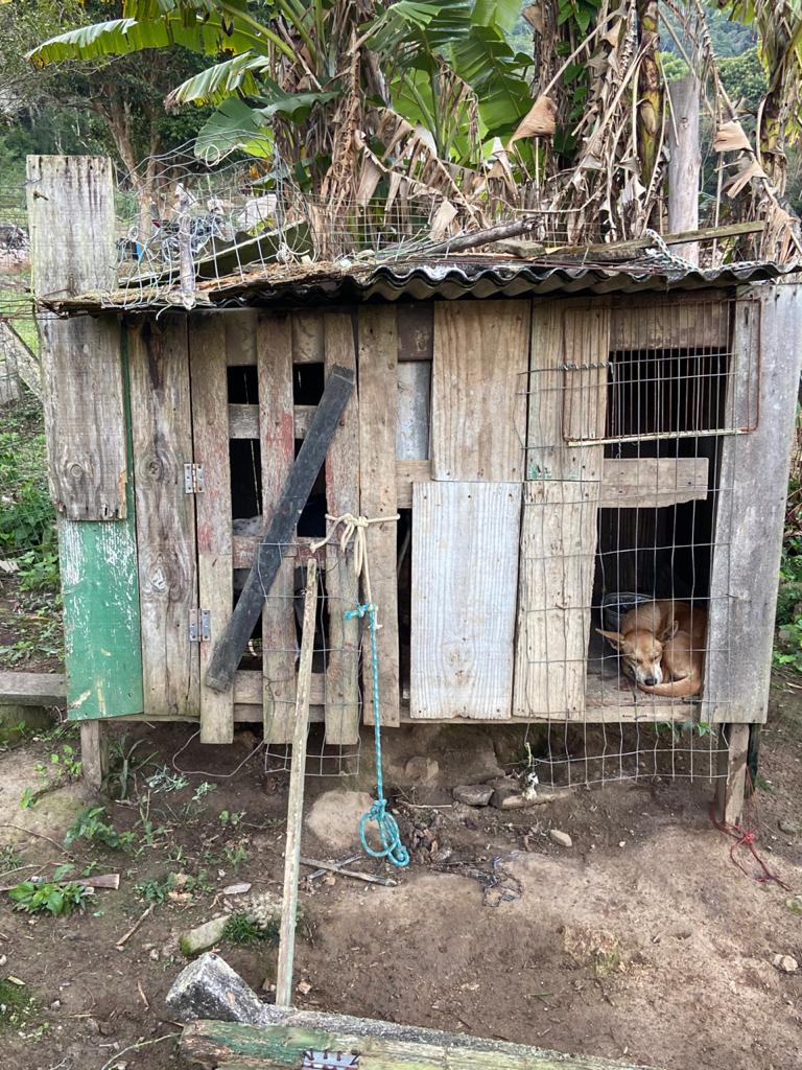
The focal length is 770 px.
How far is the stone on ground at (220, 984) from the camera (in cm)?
254.9
